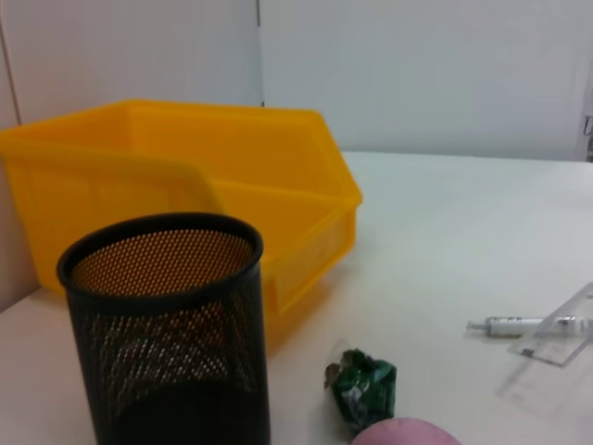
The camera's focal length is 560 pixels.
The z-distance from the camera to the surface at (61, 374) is 33.4 cm.
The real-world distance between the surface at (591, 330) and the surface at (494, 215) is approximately 20.3 cm.
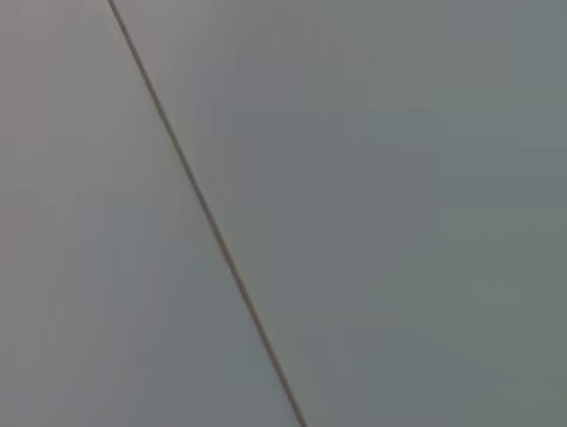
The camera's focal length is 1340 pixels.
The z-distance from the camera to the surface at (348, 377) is 71.3 cm.
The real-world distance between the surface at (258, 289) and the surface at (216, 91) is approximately 12.9 cm.
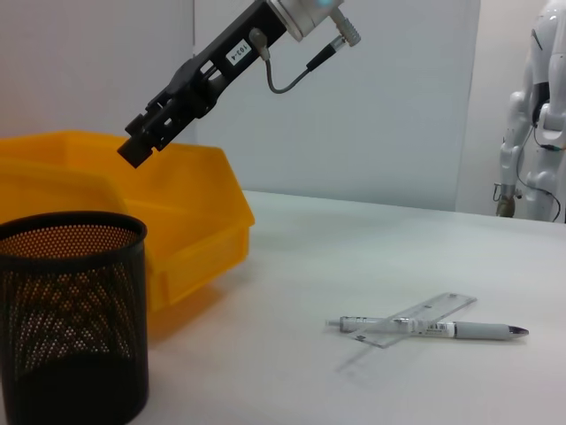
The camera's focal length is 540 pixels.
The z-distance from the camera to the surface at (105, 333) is 27.9 cm.
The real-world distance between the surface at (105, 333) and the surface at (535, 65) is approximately 194.3 cm.
